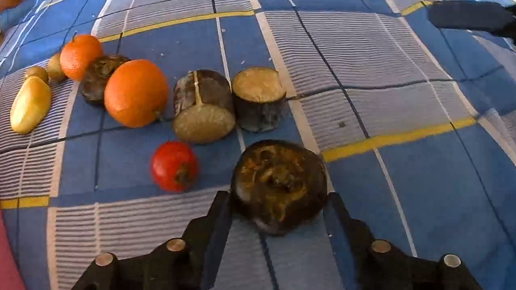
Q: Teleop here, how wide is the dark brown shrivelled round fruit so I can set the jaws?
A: It's about 46 mm across.
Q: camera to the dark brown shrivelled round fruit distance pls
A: Roughly 108 mm from the viewpoint.
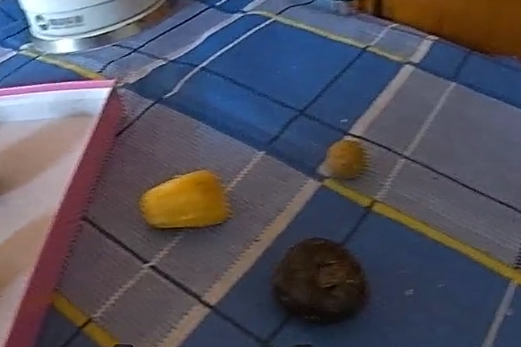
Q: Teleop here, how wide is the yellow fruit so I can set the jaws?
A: It's about 30 mm across.
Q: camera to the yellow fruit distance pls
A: Roughly 262 mm from the viewpoint.
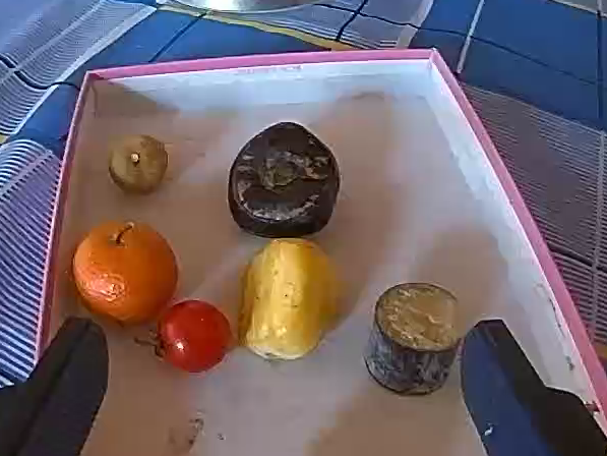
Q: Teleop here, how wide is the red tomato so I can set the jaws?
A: It's about 27 mm across.
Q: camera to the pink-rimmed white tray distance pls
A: Roughly 293 mm from the viewpoint.
